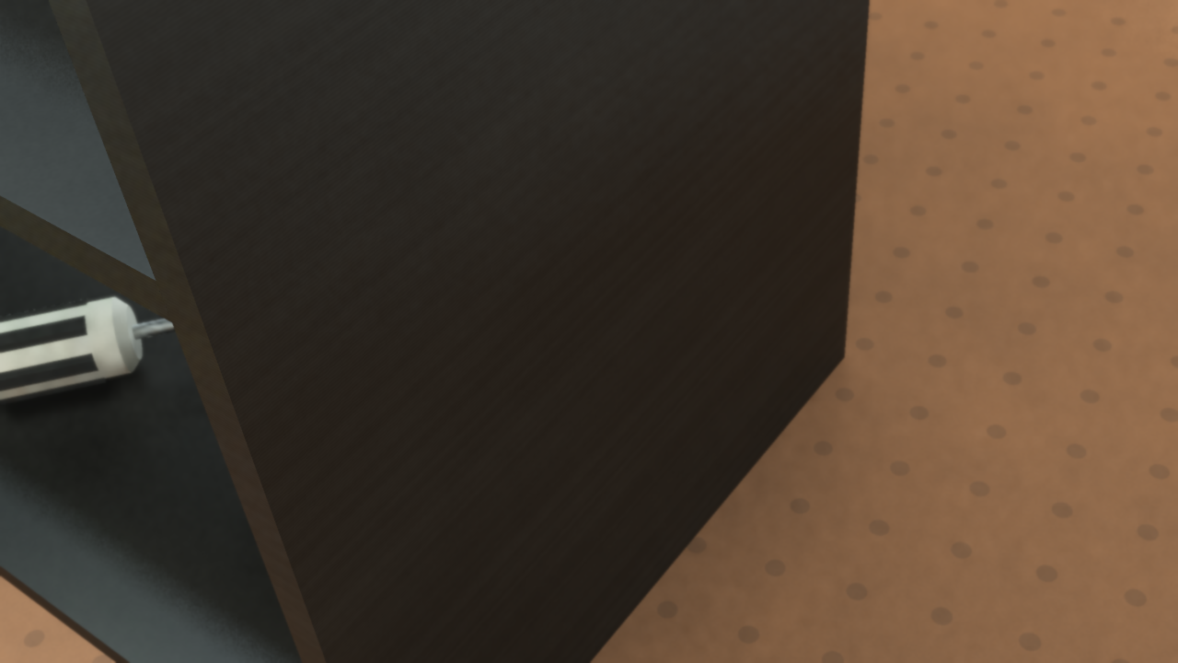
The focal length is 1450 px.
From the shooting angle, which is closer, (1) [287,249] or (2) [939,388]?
(1) [287,249]

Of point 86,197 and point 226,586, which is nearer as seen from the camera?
point 86,197

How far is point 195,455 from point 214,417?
0.597 ft

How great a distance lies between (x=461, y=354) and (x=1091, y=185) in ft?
0.887

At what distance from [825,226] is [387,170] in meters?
0.166

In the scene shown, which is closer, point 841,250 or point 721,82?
point 721,82

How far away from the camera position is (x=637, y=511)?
321 millimetres

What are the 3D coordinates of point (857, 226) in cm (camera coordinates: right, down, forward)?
(8.1, -3.2, 43.4)

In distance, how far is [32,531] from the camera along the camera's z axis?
363 millimetres

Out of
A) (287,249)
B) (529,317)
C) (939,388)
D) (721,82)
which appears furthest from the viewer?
(939,388)

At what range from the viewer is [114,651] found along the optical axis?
13.22 inches

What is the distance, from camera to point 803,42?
11.77 inches

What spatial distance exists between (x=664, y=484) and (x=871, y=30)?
242 mm

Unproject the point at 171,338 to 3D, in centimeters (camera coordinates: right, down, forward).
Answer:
(-11.8, 0.2, 41.0)

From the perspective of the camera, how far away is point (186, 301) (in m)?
0.185

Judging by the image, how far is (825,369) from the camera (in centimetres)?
38.7

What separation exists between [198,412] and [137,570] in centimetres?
5.2

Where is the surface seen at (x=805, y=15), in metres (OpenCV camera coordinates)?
(0.044, -0.064, 0.295)

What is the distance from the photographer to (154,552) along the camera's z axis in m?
0.355

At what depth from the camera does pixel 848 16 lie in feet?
1.023

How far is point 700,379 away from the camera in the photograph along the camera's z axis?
0.322 meters

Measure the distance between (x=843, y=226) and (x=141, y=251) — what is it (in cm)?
20.6

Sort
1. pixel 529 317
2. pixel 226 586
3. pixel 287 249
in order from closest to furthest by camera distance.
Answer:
pixel 287 249, pixel 529 317, pixel 226 586
